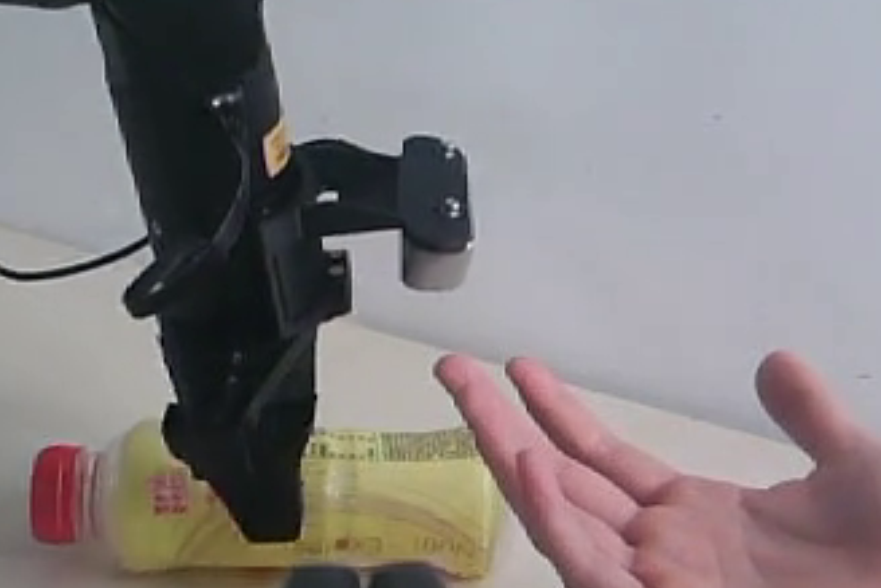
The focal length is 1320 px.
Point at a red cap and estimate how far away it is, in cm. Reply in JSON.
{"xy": [57, 468], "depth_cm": 54.2}
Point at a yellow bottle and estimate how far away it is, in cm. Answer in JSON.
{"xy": [393, 495], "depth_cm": 53.1}
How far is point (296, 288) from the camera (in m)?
0.426
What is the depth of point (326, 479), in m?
0.529
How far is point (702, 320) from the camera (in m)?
0.708
